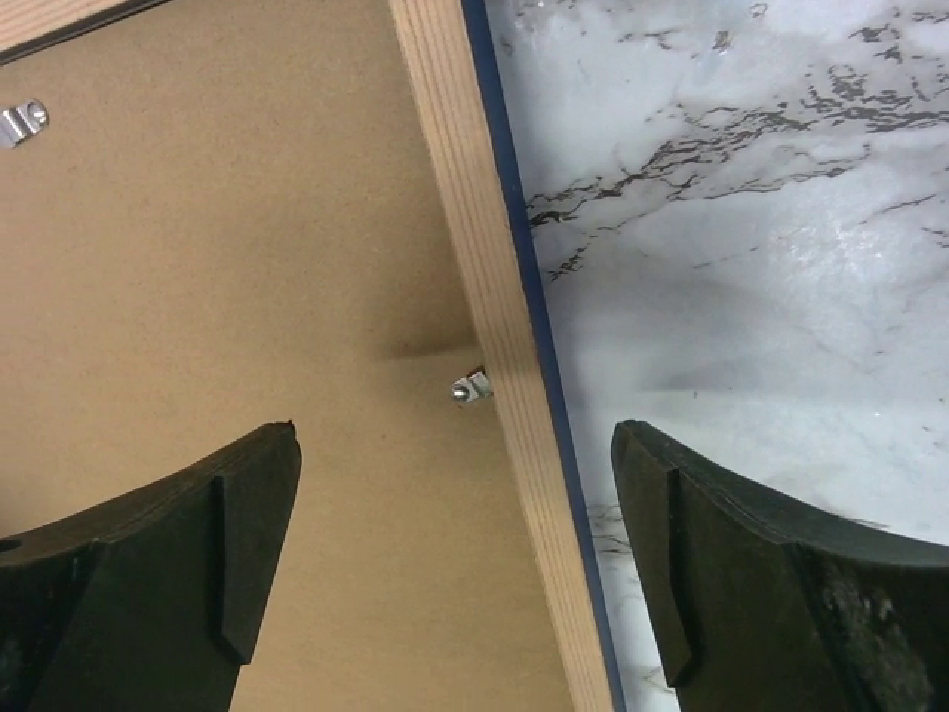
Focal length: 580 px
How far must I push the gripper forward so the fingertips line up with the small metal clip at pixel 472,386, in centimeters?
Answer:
Roughly 2.5cm.
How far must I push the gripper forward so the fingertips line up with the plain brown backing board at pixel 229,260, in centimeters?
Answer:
Roughly 5.9cm.
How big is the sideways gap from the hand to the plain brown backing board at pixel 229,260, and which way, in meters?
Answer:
Left 0.071m.
